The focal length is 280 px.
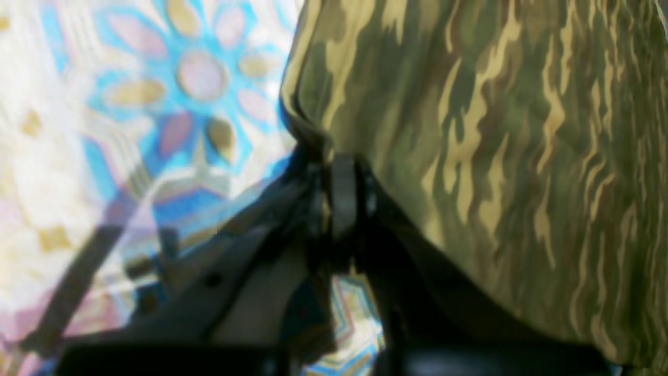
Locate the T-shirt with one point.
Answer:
(496, 130)

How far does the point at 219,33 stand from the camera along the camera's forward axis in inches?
4.29

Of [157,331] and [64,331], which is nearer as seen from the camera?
[157,331]

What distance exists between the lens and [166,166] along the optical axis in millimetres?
99

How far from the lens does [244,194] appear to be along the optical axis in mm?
110

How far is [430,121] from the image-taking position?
0.15m

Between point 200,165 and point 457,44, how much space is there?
154mm

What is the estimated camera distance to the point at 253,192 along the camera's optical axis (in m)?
0.11

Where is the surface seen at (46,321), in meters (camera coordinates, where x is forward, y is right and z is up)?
(0.082, -0.086, -0.039)

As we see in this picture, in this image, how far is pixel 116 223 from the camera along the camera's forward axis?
9.1 cm

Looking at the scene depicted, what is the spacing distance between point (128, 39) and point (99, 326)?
0.09 m

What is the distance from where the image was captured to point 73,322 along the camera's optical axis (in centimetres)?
8.5

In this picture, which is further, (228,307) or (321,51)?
(321,51)

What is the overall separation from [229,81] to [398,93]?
0.261ft

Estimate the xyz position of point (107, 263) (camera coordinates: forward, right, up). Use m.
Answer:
(0.089, -0.074, -0.023)

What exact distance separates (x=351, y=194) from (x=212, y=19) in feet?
0.28

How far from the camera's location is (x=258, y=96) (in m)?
0.11

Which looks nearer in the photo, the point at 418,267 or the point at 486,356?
the point at 486,356
